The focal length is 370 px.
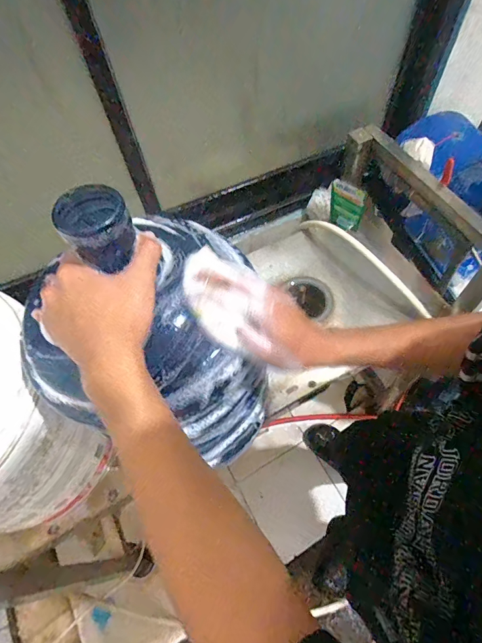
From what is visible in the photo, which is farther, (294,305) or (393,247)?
(393,247)

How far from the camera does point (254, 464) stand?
4.486 ft

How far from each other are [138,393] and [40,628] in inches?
55.03

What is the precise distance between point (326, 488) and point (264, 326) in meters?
1.166

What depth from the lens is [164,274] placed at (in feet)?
1.214

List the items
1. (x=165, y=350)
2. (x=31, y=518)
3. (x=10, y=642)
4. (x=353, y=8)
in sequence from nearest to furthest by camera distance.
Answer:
(x=165, y=350)
(x=31, y=518)
(x=353, y=8)
(x=10, y=642)

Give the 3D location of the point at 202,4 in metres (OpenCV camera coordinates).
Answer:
(-0.078, -0.666, 0.786)

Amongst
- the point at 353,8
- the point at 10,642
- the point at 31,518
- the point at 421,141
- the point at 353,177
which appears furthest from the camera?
the point at 10,642

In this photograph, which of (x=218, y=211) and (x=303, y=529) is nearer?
(x=218, y=211)

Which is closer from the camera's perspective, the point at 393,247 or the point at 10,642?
the point at 393,247

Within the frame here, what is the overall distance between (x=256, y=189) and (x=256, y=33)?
32.4cm

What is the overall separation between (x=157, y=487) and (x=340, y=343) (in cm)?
21.7

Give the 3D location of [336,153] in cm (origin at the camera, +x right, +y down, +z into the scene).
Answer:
(22.9, -39.9, 85.5)

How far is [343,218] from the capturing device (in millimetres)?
879

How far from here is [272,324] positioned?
0.356 m

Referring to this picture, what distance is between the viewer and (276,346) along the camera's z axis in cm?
36.0

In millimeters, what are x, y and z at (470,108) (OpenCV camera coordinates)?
(852, -788, 1276)

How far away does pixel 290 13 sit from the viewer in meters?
0.735

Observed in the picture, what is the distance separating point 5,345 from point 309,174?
760 millimetres

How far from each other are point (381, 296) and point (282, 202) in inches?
14.29

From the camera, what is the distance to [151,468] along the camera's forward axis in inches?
10.53

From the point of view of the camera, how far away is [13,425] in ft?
1.417

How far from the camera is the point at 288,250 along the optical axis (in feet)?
2.888
